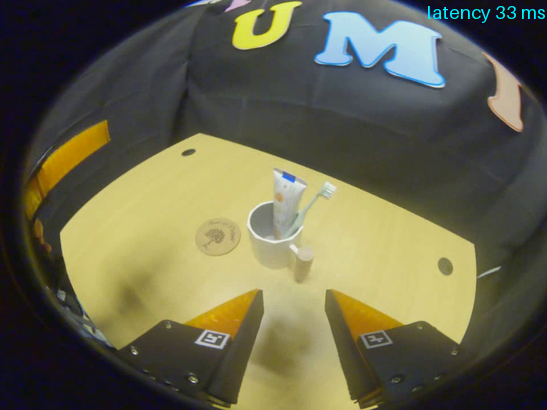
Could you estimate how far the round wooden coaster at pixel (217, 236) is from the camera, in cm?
35.2 cm
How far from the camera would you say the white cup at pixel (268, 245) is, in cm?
23.5 cm
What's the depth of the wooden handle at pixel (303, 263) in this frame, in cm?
20.3 cm
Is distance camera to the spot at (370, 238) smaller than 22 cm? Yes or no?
no
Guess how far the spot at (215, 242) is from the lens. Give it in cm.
34.2 cm
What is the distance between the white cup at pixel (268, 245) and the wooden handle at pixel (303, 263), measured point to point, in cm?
5.6 cm
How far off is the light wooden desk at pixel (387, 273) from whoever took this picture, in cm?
25.4 cm
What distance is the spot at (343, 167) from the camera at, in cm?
47.0 cm
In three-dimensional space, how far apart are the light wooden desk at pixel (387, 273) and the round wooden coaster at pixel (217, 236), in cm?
33.6 cm
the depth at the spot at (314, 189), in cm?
43.3 cm
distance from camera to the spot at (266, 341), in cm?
19.8 cm
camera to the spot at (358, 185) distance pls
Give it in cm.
47.2 cm
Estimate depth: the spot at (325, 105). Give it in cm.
39.2 cm
